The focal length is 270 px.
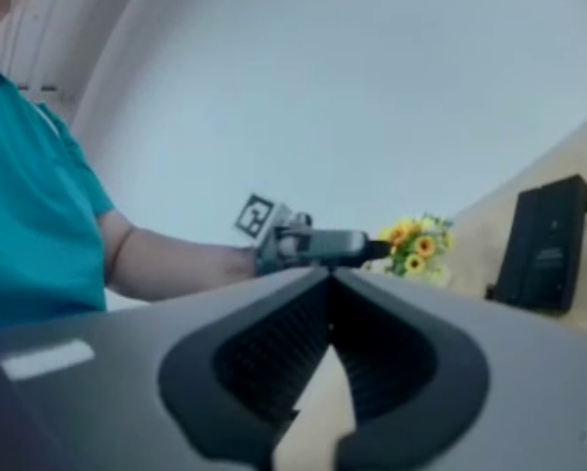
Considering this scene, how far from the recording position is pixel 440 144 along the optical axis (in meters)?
0.687

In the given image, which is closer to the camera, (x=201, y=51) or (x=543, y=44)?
(x=543, y=44)

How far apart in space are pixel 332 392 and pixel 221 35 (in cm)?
118.6

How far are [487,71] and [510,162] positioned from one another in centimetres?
27.6

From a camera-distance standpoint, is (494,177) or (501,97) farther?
(494,177)

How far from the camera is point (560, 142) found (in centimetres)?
51.8

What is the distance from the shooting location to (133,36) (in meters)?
1.131

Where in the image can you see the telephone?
[546,243]

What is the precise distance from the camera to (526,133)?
21.94 inches

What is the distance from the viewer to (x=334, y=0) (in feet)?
2.103

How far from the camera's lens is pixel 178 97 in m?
1.101

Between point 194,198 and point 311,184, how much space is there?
0.615 m

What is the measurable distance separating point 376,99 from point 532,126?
1.560 feet

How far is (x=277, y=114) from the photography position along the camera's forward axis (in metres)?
0.898

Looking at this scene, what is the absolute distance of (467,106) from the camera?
0.607m

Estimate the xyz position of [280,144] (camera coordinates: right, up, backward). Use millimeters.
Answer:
(-50, 320, -938)

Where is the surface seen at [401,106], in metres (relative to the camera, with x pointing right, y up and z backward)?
(0.319, 0.367, -0.694)

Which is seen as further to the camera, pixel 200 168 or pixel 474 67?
pixel 200 168
